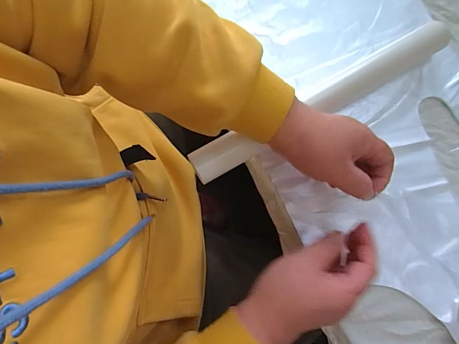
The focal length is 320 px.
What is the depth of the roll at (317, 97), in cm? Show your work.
Opposite edges: (195, 169), (448, 30)
True span ≈ 34.9 cm
Apparent span = √((448 − 195)² + (169 − 30)²) = 289 px
Depth = focal length × true span ÷ apparent span = 320 × 34.9 ÷ 289 = 38.6 cm
